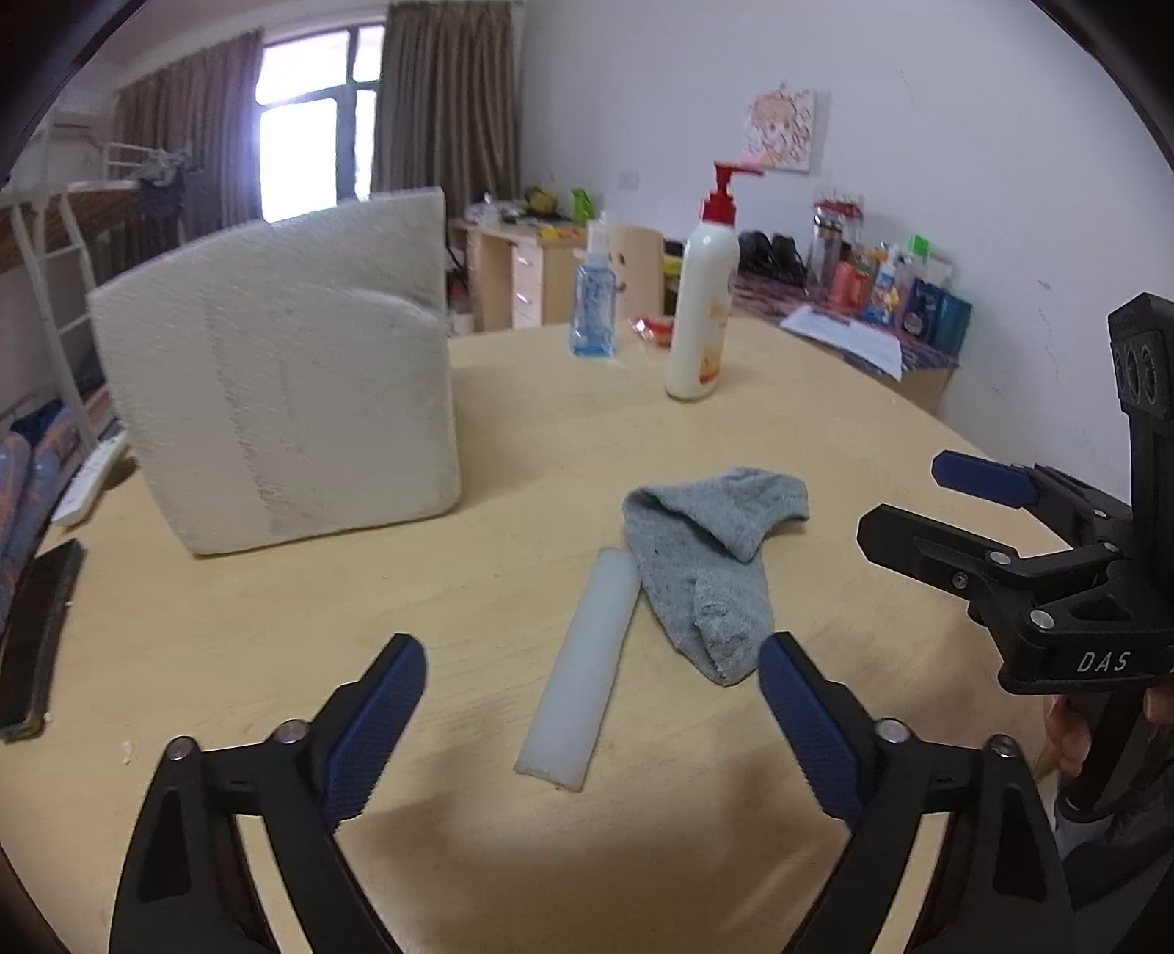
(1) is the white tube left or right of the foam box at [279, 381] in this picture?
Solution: right
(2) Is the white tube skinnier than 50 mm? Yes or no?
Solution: yes
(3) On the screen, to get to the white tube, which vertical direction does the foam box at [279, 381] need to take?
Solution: down
